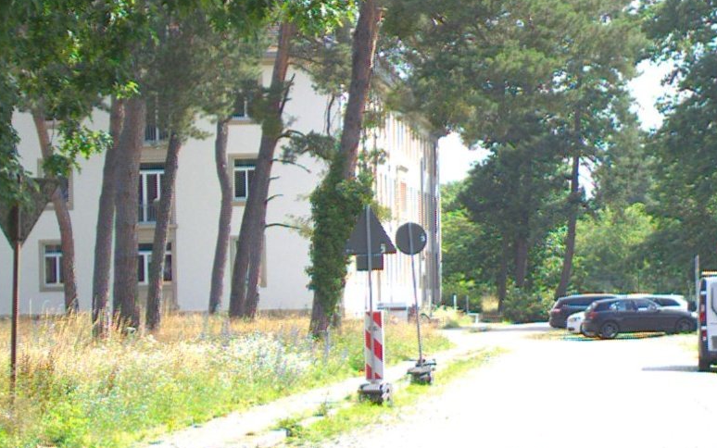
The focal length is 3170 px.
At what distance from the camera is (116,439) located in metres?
31.3

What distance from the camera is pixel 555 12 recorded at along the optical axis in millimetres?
76421

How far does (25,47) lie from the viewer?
25568 millimetres

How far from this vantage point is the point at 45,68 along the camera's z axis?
26423 mm

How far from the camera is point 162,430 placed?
34.6 m
